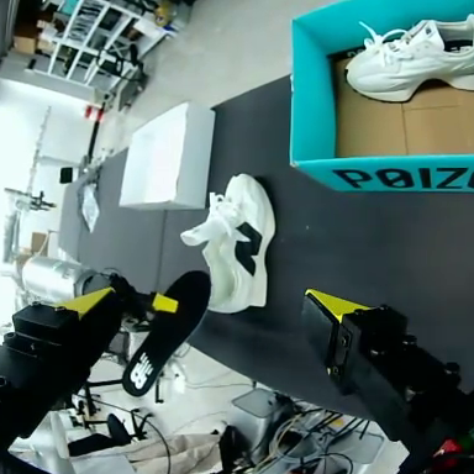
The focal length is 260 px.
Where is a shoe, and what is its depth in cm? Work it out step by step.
Location: (238, 231)
Opposite edges: (215, 194), (260, 305)
Size in pixels = sqrt((260 - 215)^2 + (305 - 194)^2) = 120 px
True size: about 24.9 cm
Distance = focal length * true size / size in pixels = 260 * 24.9 / 120 = 54.0 cm
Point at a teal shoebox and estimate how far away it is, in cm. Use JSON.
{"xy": [340, 148], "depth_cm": 43.0}
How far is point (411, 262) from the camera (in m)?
0.310
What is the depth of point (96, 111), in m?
4.677
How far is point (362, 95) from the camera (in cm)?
40.3
